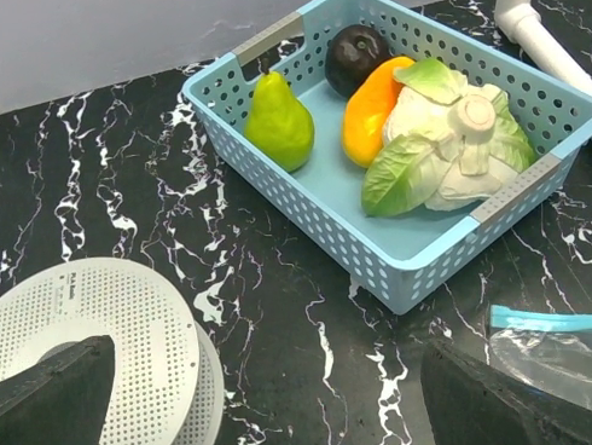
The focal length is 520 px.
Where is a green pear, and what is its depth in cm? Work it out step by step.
Position in the image: (280, 123)
Edges: (252, 95), (309, 152)
Size in pixels = √((309 − 252)² + (152 − 95)²) = 81 px
Actual size ≈ 7.2 cm
Depth = focal length × actual size / size in pixels = 520 × 7.2 / 81 = 46.2 cm
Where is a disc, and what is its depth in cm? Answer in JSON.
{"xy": [92, 296], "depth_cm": 39.4}
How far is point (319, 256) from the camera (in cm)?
45.5
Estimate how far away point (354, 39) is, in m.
0.501
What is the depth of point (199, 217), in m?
0.505
